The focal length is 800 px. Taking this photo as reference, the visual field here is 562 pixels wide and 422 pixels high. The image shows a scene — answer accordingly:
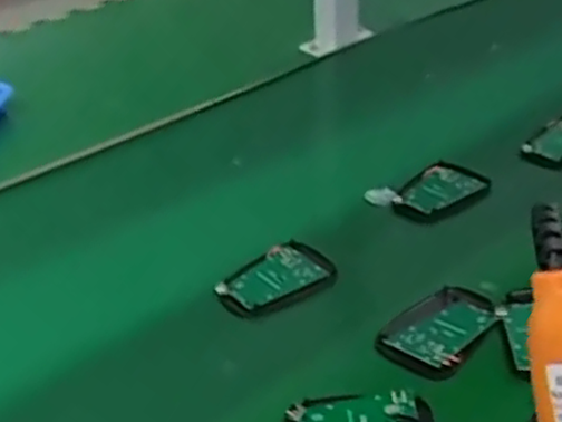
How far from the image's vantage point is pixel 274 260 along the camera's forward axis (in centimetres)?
69.0

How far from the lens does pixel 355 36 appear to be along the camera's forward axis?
109.7cm

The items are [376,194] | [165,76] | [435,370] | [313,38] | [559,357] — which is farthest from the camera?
[165,76]

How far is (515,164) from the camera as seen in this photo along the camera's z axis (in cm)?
80.8

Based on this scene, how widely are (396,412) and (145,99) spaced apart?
0.823 metres

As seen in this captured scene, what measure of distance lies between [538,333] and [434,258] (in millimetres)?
548

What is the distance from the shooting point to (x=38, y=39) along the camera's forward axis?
1197mm

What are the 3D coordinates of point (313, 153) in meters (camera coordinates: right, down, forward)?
(0.045, -0.079, 1.106)

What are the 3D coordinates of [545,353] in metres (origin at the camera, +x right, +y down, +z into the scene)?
(0.085, 0.046, 0.261)

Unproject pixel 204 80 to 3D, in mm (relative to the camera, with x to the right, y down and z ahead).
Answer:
(-110, -188, 1157)

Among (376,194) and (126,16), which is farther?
(126,16)

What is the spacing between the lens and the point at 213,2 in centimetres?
101.0

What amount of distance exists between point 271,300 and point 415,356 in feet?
0.432

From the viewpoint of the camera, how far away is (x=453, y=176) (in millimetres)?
789

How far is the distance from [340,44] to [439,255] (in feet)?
1.364

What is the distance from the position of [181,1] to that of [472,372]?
66.7cm

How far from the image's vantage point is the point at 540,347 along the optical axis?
0.263 metres

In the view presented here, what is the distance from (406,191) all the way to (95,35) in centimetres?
60.4

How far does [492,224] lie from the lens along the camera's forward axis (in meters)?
0.755

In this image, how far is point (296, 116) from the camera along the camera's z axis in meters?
1.043

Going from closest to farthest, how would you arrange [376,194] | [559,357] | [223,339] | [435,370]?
[559,357] < [435,370] < [223,339] < [376,194]

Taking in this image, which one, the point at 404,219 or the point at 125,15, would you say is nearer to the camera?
the point at 404,219
